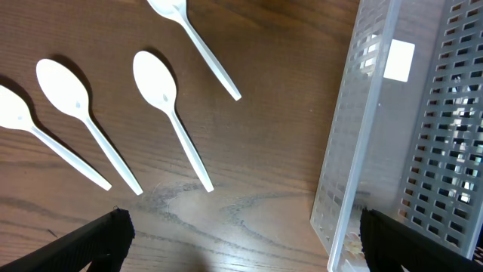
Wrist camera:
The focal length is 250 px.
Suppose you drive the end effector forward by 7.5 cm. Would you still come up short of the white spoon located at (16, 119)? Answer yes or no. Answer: Yes.
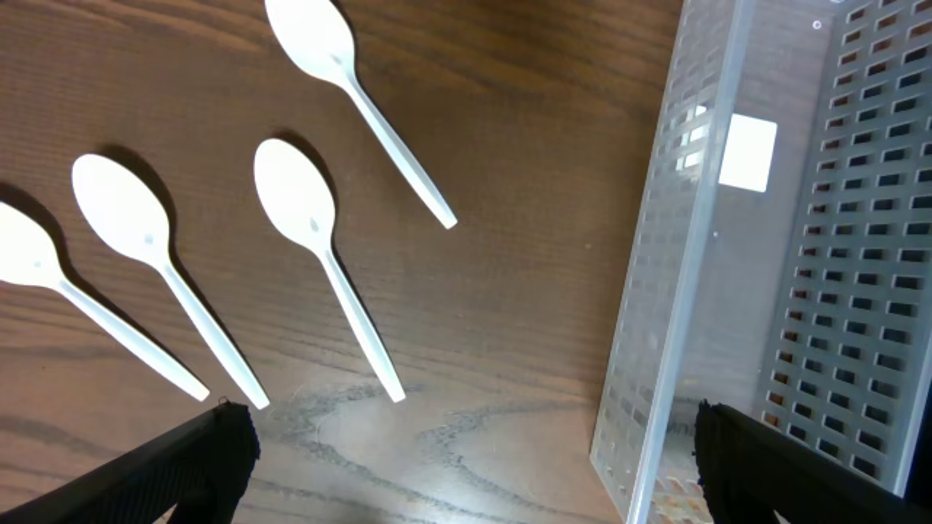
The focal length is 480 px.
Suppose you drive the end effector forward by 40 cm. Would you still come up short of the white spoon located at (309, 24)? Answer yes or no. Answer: No.
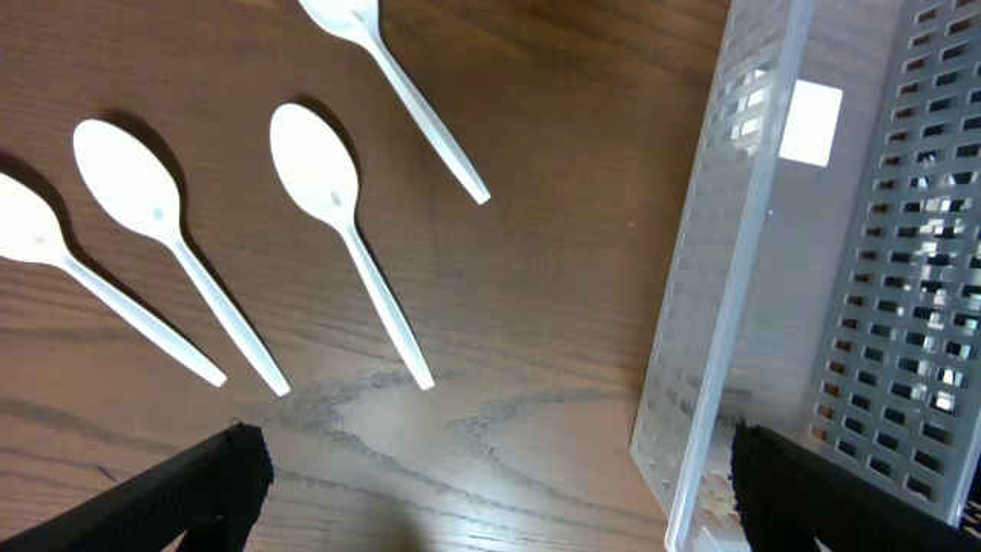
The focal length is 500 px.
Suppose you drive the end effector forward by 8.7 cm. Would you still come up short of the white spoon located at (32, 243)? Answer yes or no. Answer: Yes.
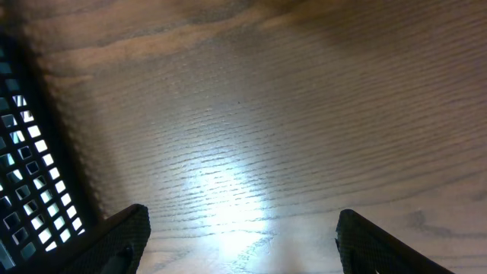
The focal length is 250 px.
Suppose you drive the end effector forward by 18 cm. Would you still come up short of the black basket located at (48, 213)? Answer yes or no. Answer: No.
